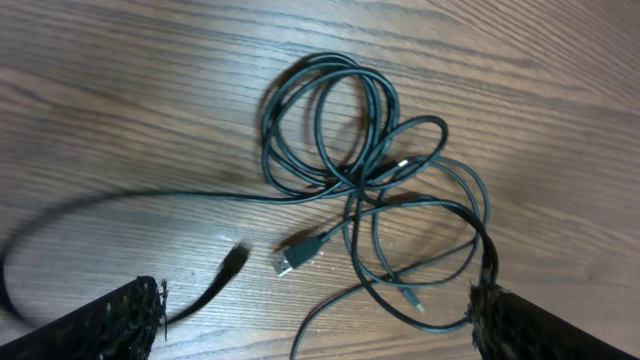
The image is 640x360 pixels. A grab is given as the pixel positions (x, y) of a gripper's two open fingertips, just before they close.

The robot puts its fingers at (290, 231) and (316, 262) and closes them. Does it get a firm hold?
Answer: Yes

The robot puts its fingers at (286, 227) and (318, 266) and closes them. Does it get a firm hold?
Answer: Yes

